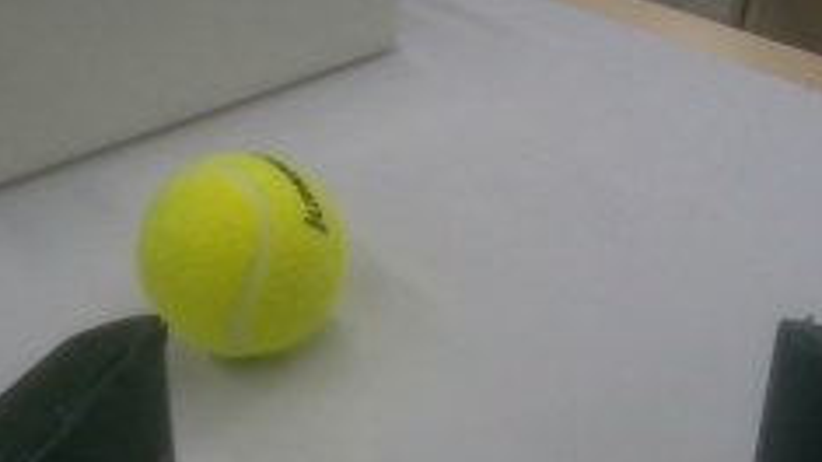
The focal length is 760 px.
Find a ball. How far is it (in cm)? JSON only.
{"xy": [243, 253], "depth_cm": 22.2}
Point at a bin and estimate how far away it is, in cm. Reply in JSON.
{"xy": [127, 19], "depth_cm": 34.2}
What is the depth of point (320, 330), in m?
0.274
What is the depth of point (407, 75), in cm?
43.2
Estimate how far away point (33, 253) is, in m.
0.312
